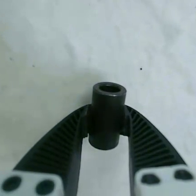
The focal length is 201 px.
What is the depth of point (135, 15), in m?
0.122
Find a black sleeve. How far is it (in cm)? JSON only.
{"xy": [109, 97], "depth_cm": 11.0}
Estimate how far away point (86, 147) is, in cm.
13.9
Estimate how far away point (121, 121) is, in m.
0.119
